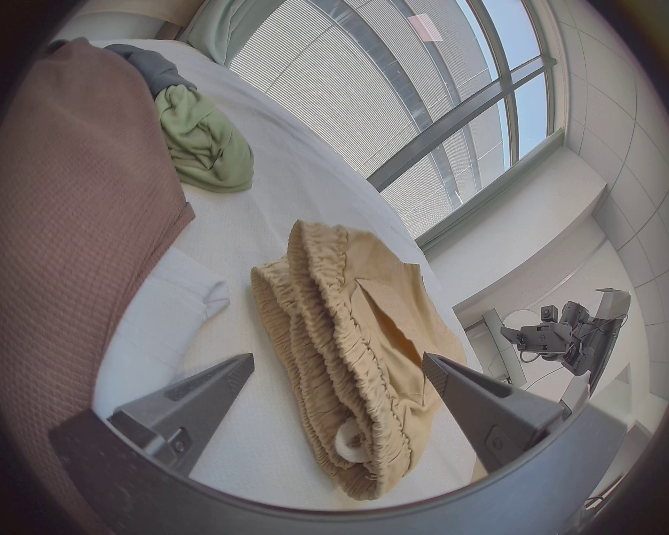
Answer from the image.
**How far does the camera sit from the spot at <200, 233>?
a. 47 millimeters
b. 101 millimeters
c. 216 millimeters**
b.

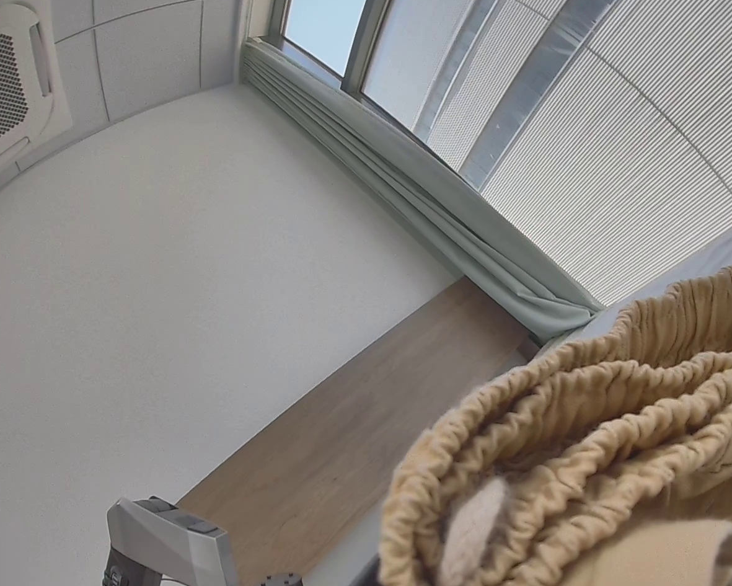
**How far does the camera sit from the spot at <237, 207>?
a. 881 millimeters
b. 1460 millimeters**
b.

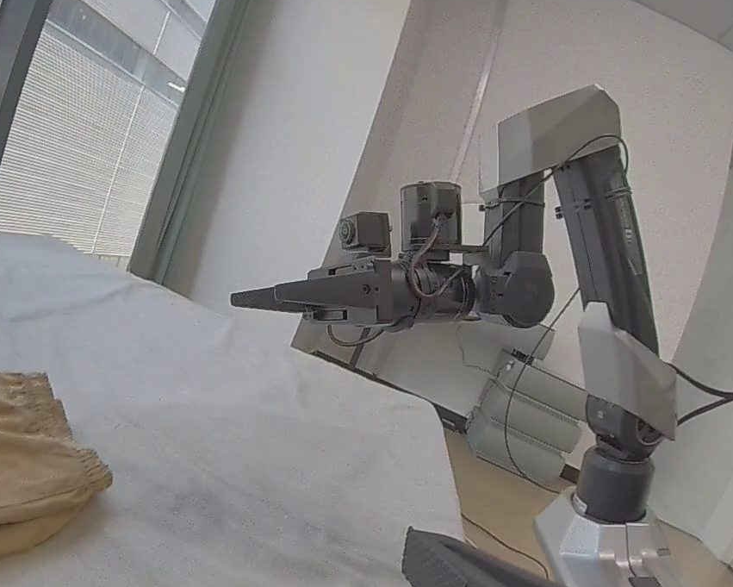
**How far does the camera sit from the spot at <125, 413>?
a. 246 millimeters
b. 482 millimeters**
b.

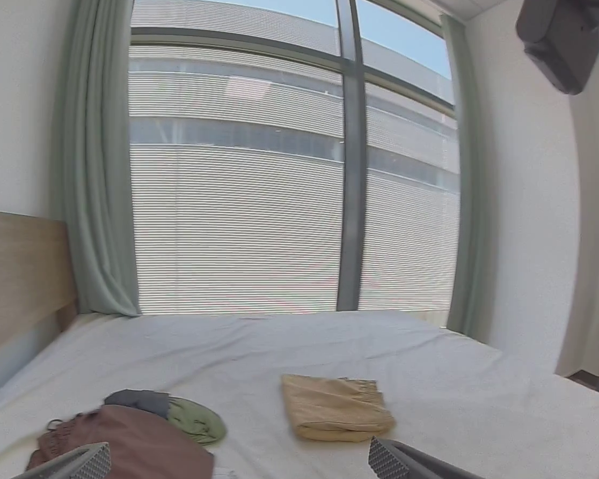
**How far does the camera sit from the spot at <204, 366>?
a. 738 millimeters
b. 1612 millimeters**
a.

